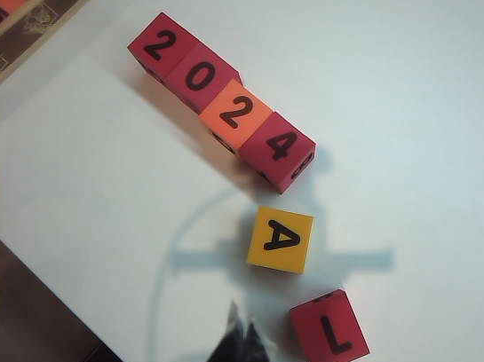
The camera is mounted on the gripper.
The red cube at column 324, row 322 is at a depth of 33.1 cm.
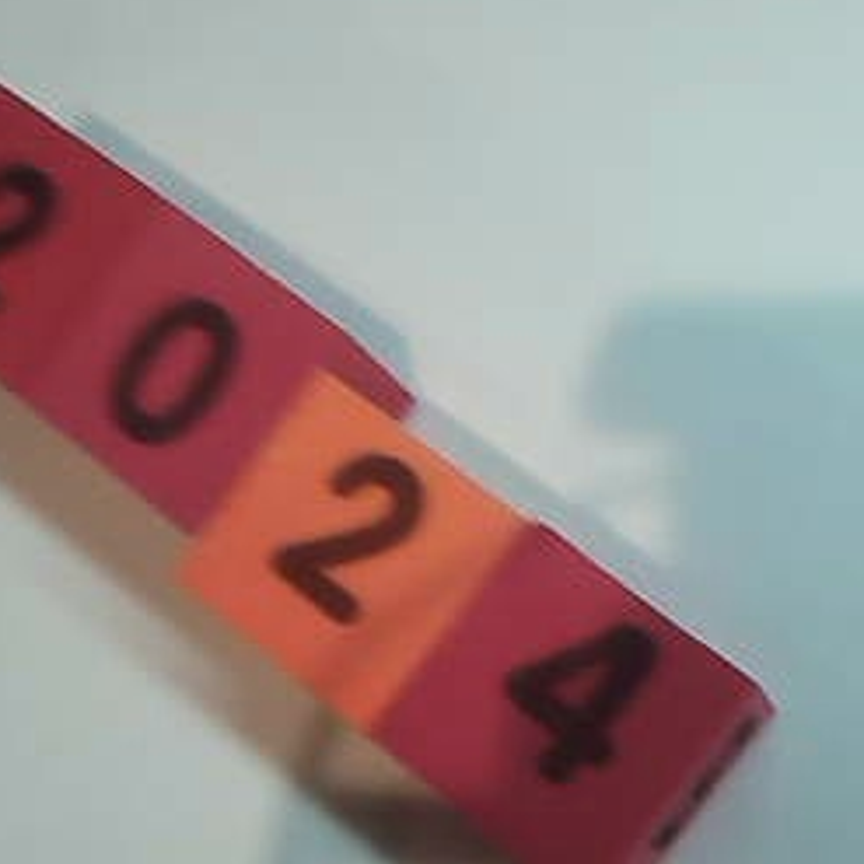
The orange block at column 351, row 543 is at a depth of 29.9 cm.
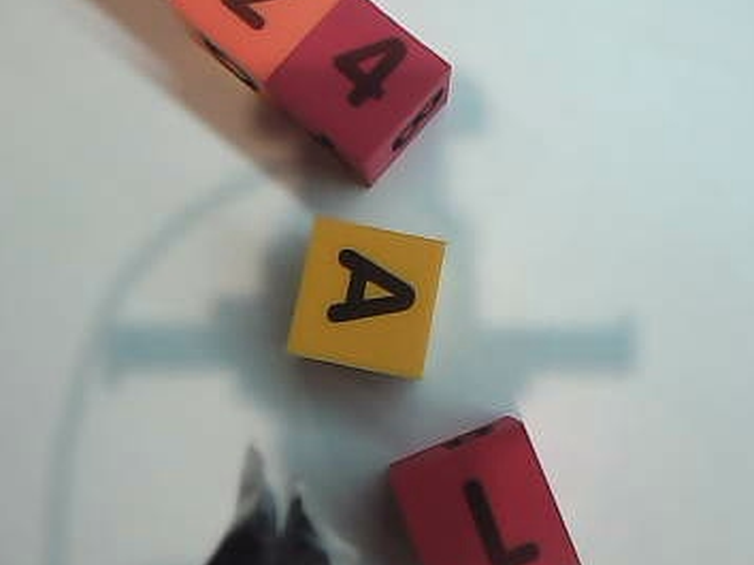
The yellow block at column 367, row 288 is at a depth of 34.8 cm.
